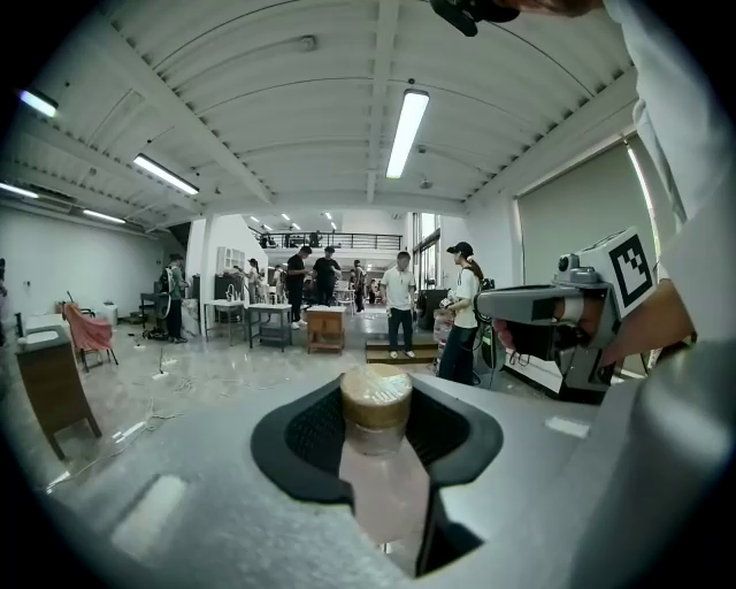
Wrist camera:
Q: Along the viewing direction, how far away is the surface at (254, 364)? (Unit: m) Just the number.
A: 2.14
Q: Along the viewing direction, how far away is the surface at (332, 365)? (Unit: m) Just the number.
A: 2.37
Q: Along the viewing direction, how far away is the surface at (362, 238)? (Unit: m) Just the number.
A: 6.02
